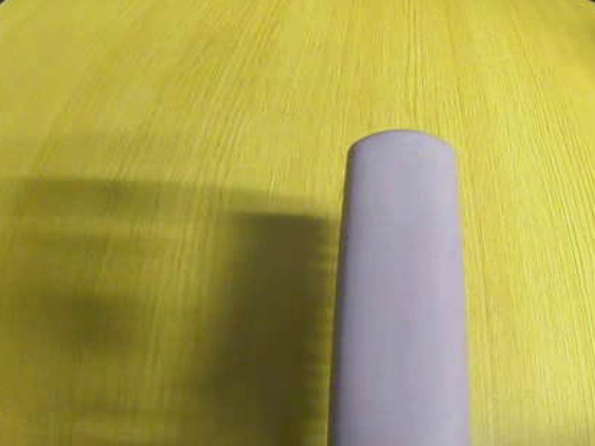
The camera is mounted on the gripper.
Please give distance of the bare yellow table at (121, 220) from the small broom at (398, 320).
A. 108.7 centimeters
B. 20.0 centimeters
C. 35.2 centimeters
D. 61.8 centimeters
B. 20.0 centimeters
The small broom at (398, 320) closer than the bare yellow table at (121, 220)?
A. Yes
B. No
A. Yes
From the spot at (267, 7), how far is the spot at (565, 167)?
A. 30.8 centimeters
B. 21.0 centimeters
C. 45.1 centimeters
A. 30.8 centimeters
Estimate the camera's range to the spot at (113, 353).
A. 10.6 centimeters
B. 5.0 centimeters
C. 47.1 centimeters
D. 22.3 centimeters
D. 22.3 centimeters
